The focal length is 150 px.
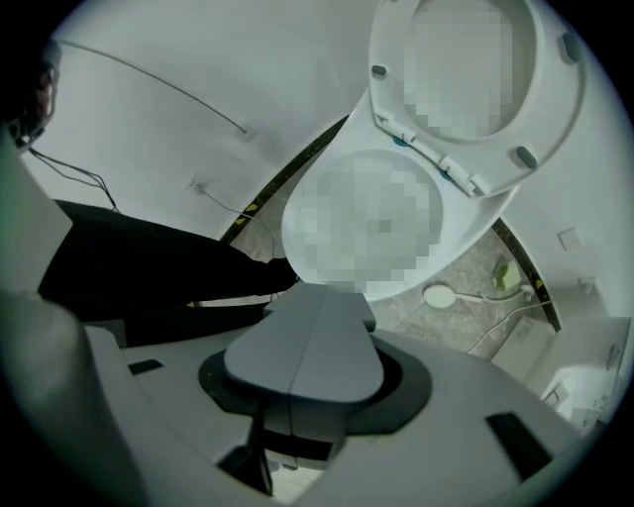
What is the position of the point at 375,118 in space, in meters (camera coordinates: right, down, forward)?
(0.152, -0.344, 0.292)

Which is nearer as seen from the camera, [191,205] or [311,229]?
[311,229]

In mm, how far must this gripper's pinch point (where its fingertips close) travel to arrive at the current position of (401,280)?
227

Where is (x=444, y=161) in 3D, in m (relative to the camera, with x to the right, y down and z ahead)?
(0.265, -0.187, 0.225)

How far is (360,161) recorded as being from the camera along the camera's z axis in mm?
381

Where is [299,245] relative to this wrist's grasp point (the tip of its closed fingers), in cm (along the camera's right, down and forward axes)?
(-3.4, -6.8, 24.0)

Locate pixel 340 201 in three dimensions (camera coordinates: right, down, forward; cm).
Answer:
(7.2, -15.6, 44.6)

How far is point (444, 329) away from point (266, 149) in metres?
1.23

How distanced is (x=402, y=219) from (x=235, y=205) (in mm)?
857

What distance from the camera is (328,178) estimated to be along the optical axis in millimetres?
390

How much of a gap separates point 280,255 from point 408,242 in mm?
665

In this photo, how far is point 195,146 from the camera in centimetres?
44.0

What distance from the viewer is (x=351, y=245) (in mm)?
456

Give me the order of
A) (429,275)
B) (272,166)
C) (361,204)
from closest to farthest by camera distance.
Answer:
(429,275), (361,204), (272,166)

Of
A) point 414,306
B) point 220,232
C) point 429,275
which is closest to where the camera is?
point 429,275

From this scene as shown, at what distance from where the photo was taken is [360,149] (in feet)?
1.11

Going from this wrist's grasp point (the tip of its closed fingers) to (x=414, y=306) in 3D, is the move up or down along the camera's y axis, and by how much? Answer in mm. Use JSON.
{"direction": "down", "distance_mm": 190}

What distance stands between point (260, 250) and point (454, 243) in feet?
2.99

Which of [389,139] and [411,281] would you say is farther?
[389,139]

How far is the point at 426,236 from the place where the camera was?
31.1 centimetres

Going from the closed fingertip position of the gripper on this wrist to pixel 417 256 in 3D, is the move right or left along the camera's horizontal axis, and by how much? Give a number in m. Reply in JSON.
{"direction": "right", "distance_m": 0.220}

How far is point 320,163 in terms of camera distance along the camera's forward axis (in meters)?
0.36

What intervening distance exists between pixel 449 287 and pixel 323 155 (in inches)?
26.94

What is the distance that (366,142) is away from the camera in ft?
1.09

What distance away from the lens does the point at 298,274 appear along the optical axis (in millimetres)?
321

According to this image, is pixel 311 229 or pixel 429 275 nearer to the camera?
pixel 429 275

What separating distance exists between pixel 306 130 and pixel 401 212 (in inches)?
28.01
